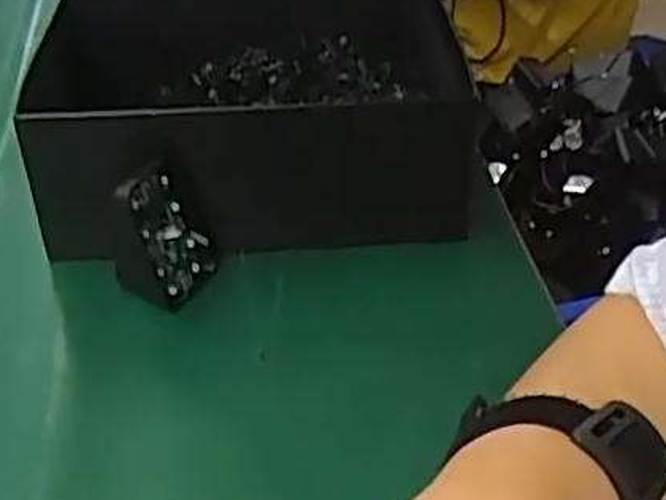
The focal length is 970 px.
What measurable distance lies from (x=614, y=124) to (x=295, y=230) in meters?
0.418

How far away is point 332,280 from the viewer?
20.06 inches

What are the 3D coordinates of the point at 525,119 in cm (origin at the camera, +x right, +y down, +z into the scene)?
(17.3, -11.6, 87.0)

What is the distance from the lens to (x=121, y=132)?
478 mm

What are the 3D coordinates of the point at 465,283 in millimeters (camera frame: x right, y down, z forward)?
(70, 18, 509)

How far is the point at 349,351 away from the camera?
18.70 inches

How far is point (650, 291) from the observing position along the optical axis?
35.3cm

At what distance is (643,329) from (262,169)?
0.216 metres

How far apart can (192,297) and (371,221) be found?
105 mm

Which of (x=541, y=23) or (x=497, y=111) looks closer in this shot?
(x=497, y=111)

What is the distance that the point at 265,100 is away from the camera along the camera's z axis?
2.022 feet

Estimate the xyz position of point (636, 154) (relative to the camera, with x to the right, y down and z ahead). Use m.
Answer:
(0.255, -0.080, 0.810)

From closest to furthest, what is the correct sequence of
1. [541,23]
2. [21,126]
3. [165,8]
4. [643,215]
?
[21,126], [165,8], [643,215], [541,23]

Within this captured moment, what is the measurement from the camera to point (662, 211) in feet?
2.627

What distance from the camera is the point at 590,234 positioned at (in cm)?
79.6

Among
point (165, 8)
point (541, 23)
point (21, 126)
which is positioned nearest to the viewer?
point (21, 126)

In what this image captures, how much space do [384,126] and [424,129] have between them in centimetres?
2.0

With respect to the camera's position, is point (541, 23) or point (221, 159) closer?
point (221, 159)

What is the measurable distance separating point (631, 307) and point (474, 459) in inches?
3.97

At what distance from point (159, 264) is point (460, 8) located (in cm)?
64.6

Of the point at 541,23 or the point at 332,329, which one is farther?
the point at 541,23

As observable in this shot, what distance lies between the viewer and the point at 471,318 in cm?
49.2

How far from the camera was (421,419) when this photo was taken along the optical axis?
19.06 inches
